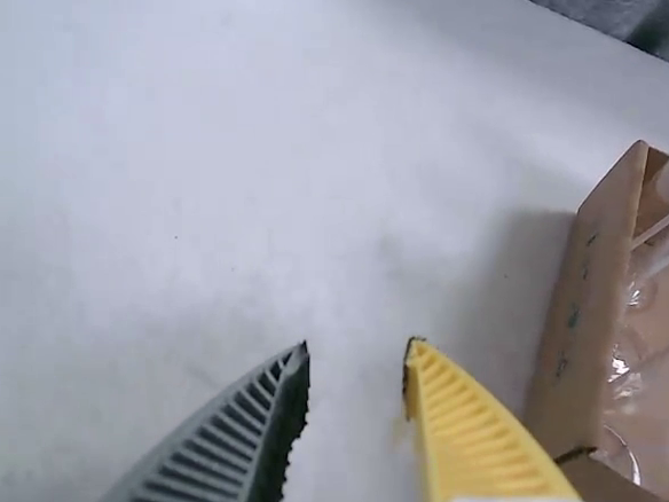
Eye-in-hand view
**Question:** Range to the box wall near [588, 322]? Use millimeters.
**Answer:** 167 millimetres

**Question:** What's the depth of the surface at [87, 209] in this frame? Use millimeters.
**Answer:** 183 millimetres

**Question:** Is the surface at [239, 408] nearer than 54 millimetres to the camera or not? Write 1 for yes and 0 for no.
**Answer:** 0

**Question:** What depth does the camera see the surface at [629, 405] at? Use millimeters.
**Answer:** 205 millimetres

**Question:** Estimate the camera's range to the surface at [176, 107]. Use millimeters.
**Answer:** 214 millimetres

**Question:** Depth estimate for the surface at [13, 92], please. Use millimeters.
**Answer:** 197 millimetres

**Question:** How far into the scene is the surface at [652, 445], counting from the camera? Use millimeters.
**Answer:** 199 millimetres

**Question:** Tell me how far into the scene the surface at [45, 133] sits, measured from the camera. Use millimeters.
**Answer:** 192 millimetres

